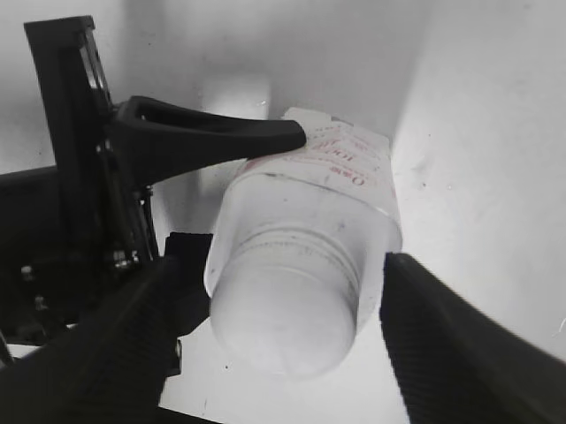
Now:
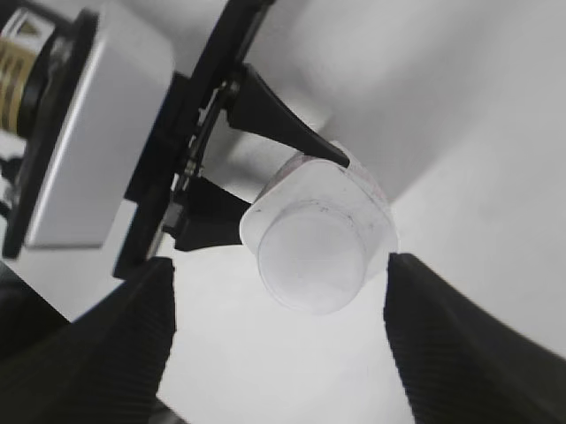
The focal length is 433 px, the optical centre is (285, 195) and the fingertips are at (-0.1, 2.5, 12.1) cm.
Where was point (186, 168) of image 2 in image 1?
[115, 262]
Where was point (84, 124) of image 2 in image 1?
out of view
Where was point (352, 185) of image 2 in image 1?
[293, 185]
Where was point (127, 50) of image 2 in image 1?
out of view
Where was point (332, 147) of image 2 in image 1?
[278, 127]
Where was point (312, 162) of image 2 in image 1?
[233, 184]
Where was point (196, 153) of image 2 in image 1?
[119, 240]
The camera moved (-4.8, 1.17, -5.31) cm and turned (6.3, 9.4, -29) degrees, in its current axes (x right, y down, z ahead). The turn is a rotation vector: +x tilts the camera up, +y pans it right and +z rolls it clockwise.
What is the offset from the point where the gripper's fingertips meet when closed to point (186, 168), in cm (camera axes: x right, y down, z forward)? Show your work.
Same point in image 1: (115, 262)
Lens distortion: small
Corrected for the turn = (115, 262) rotated by (-6.3, -9.4, 29) degrees = (1, 198)
Parallax in x = 1 − 186 = -185 px
Pixels from centre = 1 − 285 = -284 px
Depth = (focal length × move right − pixels from centre × move ahead) ÷ parallax = (433 × (-4.8) − (-284) × (-5.31)) ÷ (-185) = (-2078.4 − 1508.04) ÷ (-185) = -3586.44 ÷ (-185) = 19.4 cm
Right of the camera = (x − centre x) × depth ÷ focal length = (186 − 285) × 19.4 ÷ 433 = -4.4 cm
Down from the camera = (y − centre y) × depth ÷ focal length = (168 − 195) × 19.4 ÷ 433 = -1.2 cm
From the fingertips = (right, down, depth) − fingertips = (-4.4, -1.2, 19.4) − (-0.1, 2.5, 12.1) = (-4.3, -3.7, 7.3) cm
Would closing now pinch that exact spot? no
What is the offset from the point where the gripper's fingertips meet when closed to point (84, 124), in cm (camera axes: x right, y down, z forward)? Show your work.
Same point in image 1: out of view, so can't triangulate
Depth ≈ 11.4 cm
Right of the camera = (x − centre x) × depth ÷ focal length = (84 − 285) × 11.4 ÷ 433 = -5.3 cm
Down from the camera = (y − centre y) × depth ÷ focal length = (124 − 195) × 11.4 ÷ 433 = -1.9 cm
From the fingertips = (right, down, depth) − fingertips = (-5.3, -1.9, 11.4) − (-0.1, 2.5, 12.1) = (-5.2, -4.4, -0.7) cm
Would closing now pinch that exact spot? no
